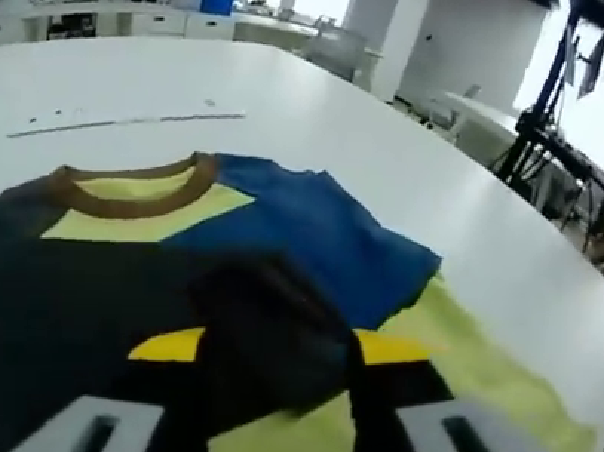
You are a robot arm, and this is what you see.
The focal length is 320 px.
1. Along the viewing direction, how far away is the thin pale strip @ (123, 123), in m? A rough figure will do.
0.29
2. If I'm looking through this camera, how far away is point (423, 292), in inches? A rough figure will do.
8
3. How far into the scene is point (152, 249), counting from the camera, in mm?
173
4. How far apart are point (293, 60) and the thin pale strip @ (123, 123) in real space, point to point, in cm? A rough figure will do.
67
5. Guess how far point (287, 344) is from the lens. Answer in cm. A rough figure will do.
16
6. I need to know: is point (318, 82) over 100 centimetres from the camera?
Nope.
